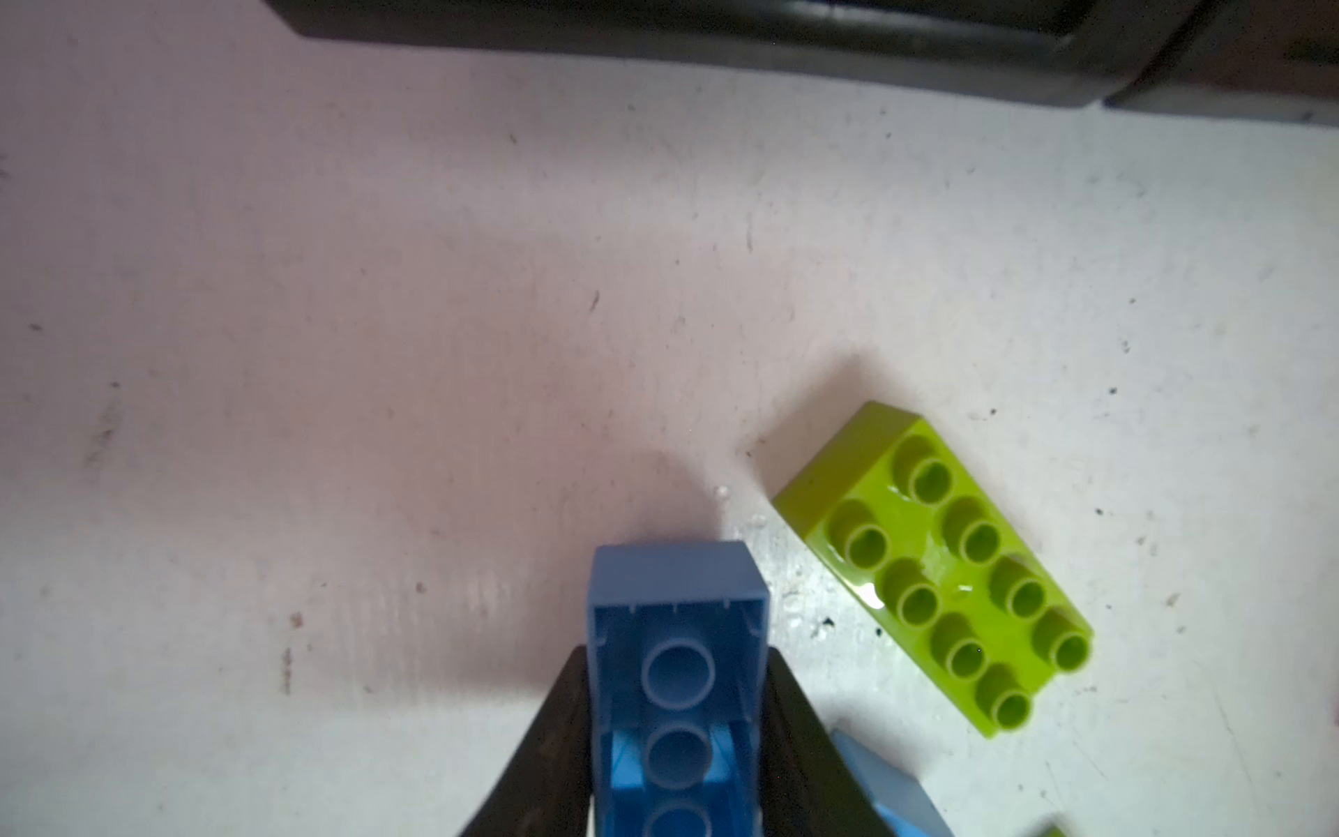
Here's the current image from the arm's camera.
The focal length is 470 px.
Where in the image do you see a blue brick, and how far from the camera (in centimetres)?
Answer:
column 677, row 579, 8.5 cm
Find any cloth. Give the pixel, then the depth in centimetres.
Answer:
I can't spot any cloth.
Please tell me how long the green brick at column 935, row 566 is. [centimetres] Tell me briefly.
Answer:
6.6 cm or so.
